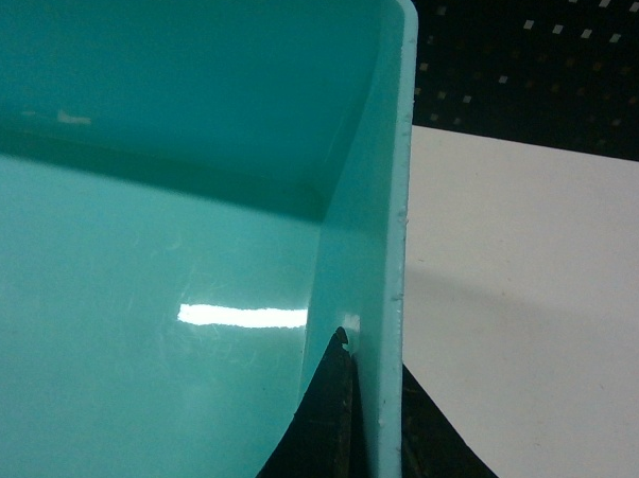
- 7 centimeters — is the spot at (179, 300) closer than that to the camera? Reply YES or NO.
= NO
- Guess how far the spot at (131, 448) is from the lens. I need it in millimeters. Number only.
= 145
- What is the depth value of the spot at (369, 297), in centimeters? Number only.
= 8.6
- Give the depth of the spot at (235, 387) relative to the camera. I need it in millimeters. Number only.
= 155
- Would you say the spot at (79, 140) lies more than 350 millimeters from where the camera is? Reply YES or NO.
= NO
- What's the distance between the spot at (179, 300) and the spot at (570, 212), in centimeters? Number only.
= 24.6
